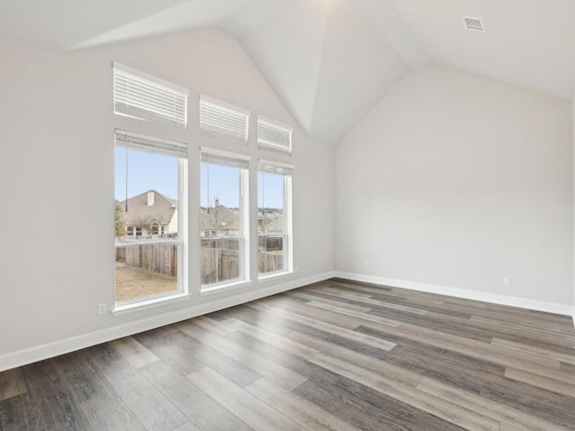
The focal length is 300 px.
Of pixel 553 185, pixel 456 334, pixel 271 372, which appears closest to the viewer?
pixel 271 372

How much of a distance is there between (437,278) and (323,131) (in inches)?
136

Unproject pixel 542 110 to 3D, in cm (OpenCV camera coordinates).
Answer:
(364, -150, 409)

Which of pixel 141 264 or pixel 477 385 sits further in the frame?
pixel 141 264

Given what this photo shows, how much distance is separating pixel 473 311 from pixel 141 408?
418cm

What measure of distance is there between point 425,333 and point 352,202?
329 centimetres

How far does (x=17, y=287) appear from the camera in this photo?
285 cm

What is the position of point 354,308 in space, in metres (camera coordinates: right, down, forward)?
(1.00, 1.38, 4.38)

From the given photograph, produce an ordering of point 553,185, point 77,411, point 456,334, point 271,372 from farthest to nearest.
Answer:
1. point 553,185
2. point 456,334
3. point 271,372
4. point 77,411

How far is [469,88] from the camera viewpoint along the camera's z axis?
472 centimetres

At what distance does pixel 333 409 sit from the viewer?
2.11 m

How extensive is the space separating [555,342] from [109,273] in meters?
4.91

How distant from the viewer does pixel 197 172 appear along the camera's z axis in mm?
4165

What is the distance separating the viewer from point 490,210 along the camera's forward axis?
4.56 m

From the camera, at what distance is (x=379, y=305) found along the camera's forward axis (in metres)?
4.50

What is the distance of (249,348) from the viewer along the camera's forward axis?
3.11m

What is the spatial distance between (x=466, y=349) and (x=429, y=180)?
10.0 feet

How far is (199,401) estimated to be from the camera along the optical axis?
225 centimetres

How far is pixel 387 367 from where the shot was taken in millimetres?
2663

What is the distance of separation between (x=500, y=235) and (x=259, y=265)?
3.87m

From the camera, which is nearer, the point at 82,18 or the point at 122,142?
the point at 82,18

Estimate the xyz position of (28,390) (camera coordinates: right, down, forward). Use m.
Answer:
(-2.03, 1.38, 2.46)

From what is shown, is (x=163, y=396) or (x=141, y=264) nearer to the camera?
(x=163, y=396)
